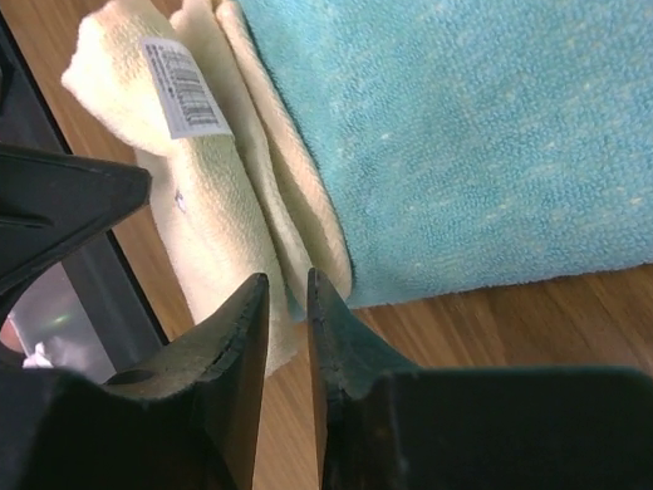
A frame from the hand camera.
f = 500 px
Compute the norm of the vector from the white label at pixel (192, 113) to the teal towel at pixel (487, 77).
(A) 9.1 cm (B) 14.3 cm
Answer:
(A)
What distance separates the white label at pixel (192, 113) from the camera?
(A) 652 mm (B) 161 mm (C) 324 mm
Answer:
(B)
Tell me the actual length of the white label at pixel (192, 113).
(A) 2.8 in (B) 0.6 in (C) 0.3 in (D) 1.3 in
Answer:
(D)
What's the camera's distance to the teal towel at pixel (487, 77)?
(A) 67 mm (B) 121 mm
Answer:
(B)
